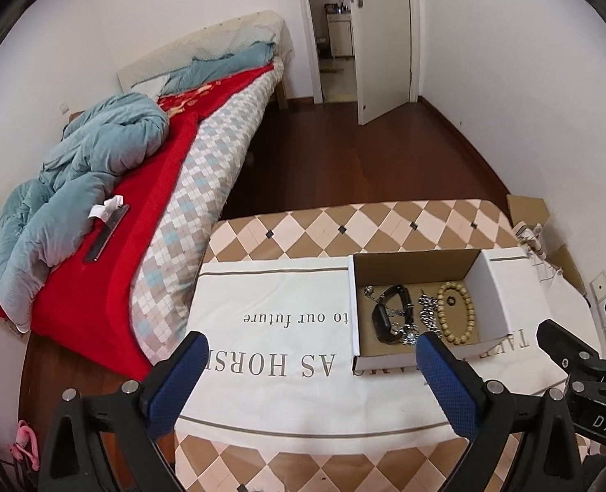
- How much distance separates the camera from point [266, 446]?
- 221 mm
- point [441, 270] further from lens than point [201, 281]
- no
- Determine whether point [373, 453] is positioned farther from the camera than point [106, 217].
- no
